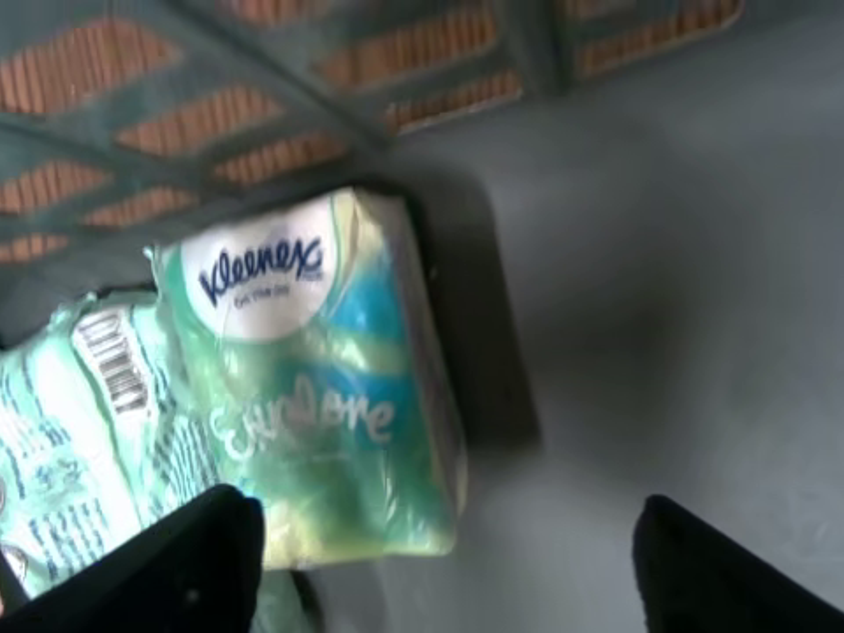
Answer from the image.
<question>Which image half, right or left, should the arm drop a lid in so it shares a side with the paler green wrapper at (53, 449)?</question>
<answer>Left.</answer>
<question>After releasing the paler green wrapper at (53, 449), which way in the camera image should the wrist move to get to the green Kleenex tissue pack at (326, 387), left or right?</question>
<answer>Right.</answer>
